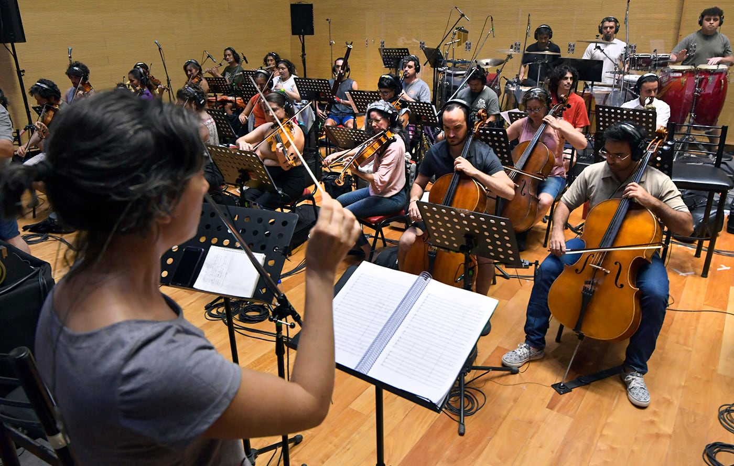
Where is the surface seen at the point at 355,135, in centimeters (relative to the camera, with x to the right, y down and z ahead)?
(-11, -88, 455)

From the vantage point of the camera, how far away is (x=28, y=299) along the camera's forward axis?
81.0 inches

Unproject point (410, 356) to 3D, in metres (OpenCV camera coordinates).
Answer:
(0.13, 0.36, 1.46)

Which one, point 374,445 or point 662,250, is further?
point 662,250

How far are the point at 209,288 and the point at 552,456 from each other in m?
1.67

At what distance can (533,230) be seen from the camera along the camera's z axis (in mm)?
4805

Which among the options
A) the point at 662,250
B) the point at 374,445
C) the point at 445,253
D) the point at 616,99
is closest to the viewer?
the point at 374,445

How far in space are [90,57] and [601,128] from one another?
27.3 feet

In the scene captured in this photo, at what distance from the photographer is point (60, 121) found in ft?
2.43

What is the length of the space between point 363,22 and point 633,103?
24.1 ft

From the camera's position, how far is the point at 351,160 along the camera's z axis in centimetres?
389

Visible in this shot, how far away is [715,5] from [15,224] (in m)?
8.77

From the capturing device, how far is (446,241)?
8.53 ft

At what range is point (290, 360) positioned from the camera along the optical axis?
9.51 feet

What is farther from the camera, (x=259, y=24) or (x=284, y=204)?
(x=259, y=24)

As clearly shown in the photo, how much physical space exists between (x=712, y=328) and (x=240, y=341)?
3.00m

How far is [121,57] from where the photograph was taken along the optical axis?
29.9ft

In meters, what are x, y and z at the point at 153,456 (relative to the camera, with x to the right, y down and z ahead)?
(-0.33, 0.34, 0.77)

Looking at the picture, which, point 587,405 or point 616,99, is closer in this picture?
point 587,405

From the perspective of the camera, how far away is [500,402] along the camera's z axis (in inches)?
103

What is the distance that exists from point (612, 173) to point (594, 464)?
1.59 metres

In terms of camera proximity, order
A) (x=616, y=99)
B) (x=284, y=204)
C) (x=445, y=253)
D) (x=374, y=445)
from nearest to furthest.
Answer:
(x=374, y=445) → (x=445, y=253) → (x=284, y=204) → (x=616, y=99)

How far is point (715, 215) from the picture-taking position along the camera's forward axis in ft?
13.1
